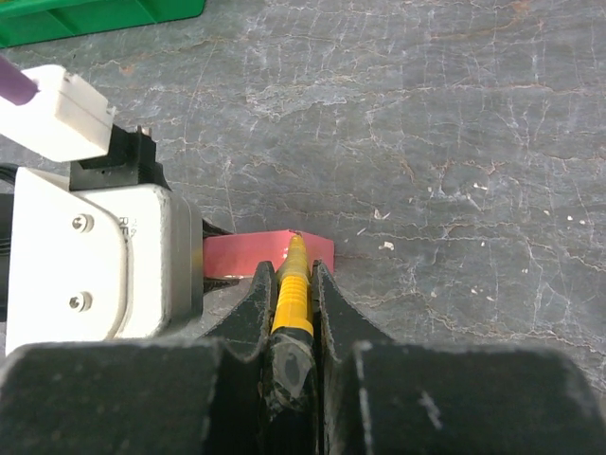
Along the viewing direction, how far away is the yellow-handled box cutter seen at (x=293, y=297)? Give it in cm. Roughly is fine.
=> 11
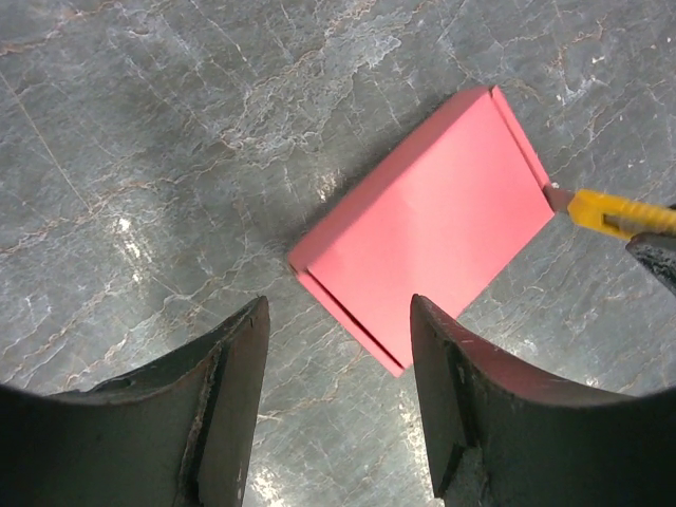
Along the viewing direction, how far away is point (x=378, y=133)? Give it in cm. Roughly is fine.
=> 21
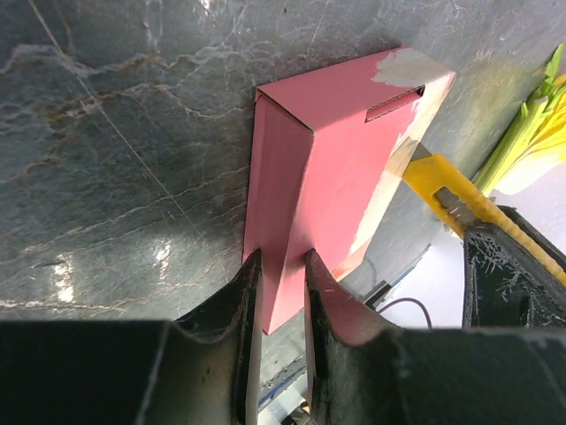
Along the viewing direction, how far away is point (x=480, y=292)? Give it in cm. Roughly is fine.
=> 15
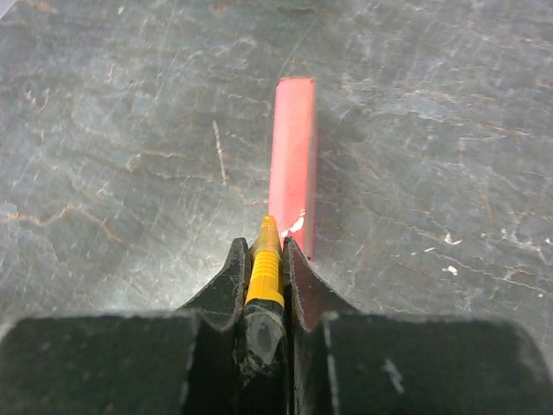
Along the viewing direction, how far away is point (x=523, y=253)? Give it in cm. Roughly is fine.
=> 27
